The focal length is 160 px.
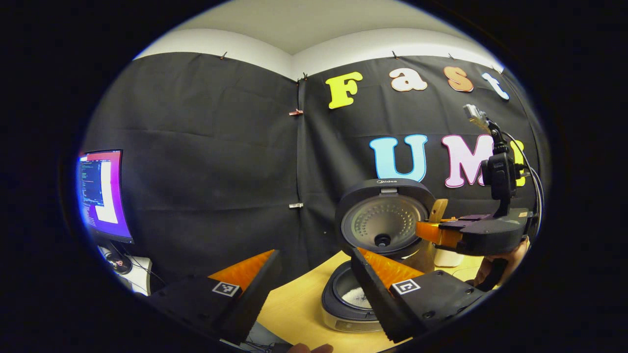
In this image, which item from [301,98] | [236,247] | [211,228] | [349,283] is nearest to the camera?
[349,283]

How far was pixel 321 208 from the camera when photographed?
3.298 feet

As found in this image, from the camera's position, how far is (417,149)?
0.696 metres

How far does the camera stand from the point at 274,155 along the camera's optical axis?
0.938 m

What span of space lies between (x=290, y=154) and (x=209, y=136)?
0.550 metres

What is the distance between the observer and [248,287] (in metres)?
0.070

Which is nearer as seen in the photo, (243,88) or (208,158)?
(208,158)

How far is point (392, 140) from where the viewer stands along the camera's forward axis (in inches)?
30.24

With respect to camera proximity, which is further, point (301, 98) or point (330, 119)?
point (301, 98)

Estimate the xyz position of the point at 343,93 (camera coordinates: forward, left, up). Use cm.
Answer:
(92.2, -21.2, 66.2)

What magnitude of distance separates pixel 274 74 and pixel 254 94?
0.359m

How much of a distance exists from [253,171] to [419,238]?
2.675 ft

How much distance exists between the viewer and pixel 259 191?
836 mm

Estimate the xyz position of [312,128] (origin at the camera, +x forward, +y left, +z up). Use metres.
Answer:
(1.070, 0.005, 0.408)

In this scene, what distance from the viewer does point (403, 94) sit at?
710 mm

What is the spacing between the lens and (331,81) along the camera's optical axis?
0.970 m

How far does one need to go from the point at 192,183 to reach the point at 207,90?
0.572 metres

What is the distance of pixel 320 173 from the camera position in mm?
1034

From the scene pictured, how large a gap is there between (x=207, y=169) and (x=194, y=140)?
174 mm

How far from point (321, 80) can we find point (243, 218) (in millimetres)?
1244

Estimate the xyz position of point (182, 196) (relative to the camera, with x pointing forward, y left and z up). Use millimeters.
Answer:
(508, 575, -90)

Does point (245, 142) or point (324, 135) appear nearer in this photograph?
point (245, 142)

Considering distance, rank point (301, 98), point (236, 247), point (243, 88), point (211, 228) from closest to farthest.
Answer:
point (211, 228) → point (236, 247) → point (243, 88) → point (301, 98)
